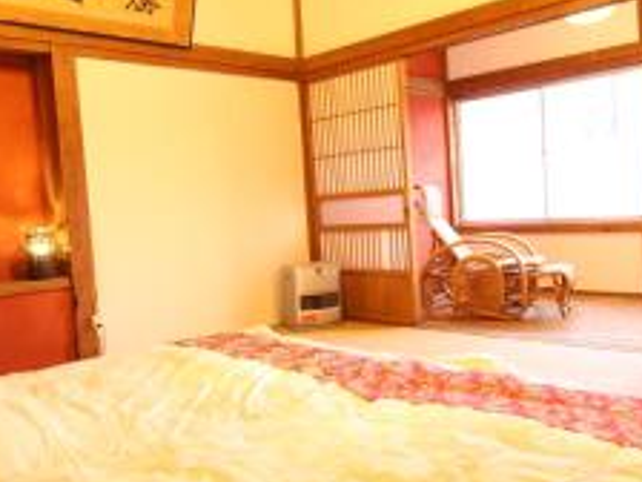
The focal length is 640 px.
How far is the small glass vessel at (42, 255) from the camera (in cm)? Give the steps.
Edge pixels: (38, 225), (45, 279)
Real span: about 32.5 cm
Apparent span = sqrt((45 - 38)^2 + (279 - 225)^2) = 54 px
Distance from the camera = focal length * real span / apparent span = 640 * 32.5 / 54 = 385.2 cm
